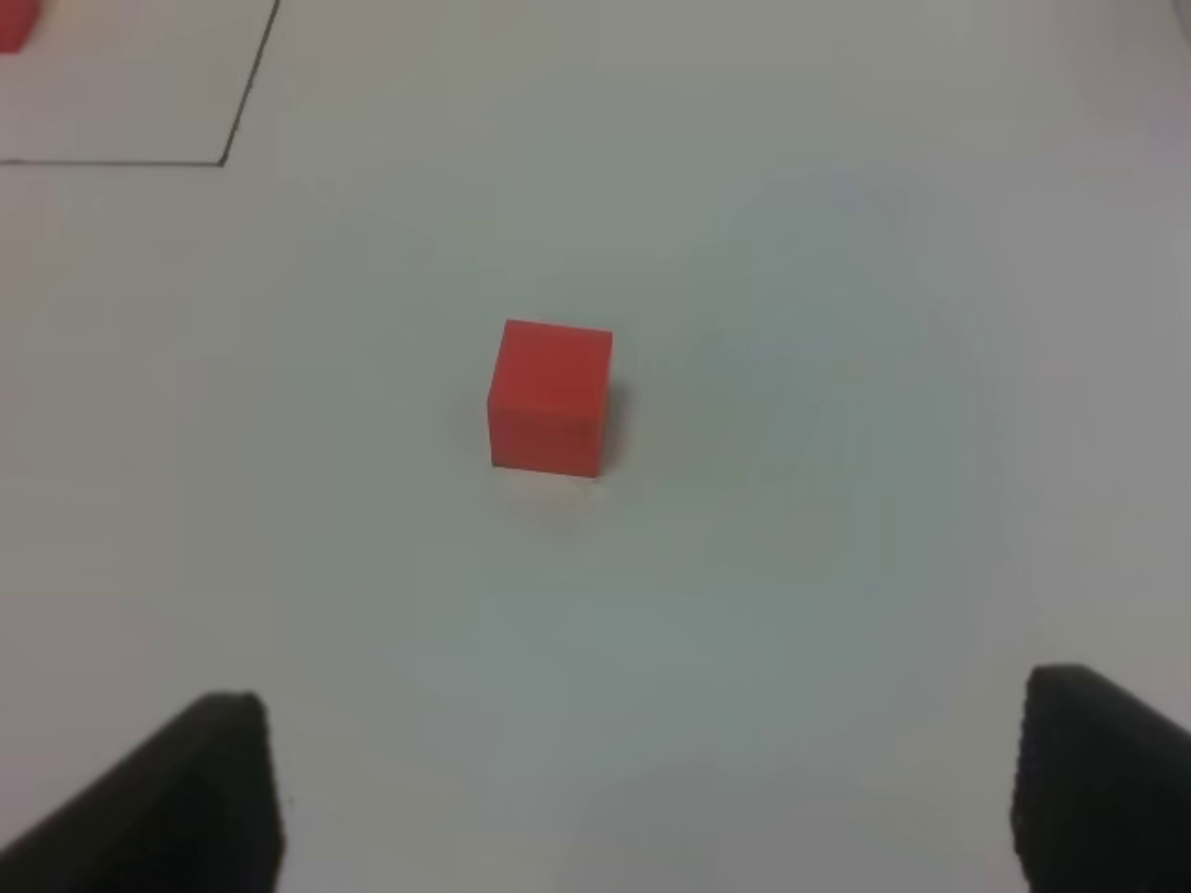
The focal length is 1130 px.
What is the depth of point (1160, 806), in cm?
9.2
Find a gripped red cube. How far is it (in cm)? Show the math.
Position in the image: (548, 399)
Opposite edges: (540, 471), (556, 325)
Apparent span = √((556 − 540)² + (471 − 325)²) = 147 px
Actual span ≈ 5.4 cm
Distance = focal length × actual span / apparent span = 1130 × 5.4 / 147 = 41.5 cm
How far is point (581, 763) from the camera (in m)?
0.35
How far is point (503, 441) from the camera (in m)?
0.40
